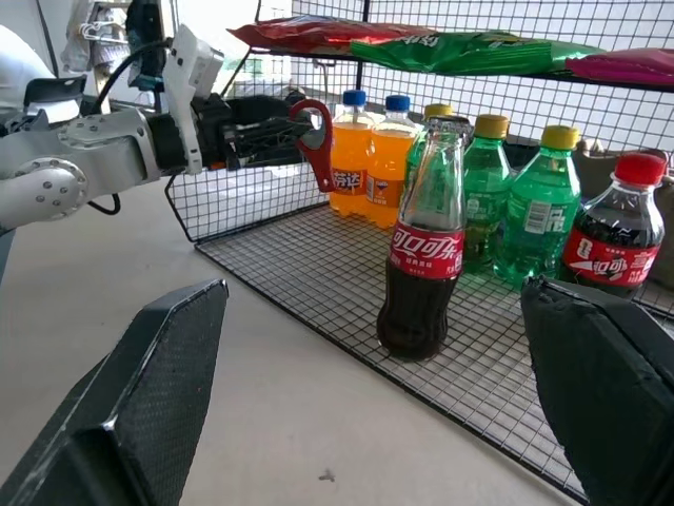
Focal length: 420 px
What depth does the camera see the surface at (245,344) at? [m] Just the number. 0.330
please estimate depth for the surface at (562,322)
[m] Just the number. 0.079
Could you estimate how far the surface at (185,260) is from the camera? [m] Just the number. 0.439
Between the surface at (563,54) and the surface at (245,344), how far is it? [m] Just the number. 0.289
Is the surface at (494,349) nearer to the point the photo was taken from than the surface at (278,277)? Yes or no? yes
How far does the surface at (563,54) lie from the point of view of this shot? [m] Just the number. 0.230
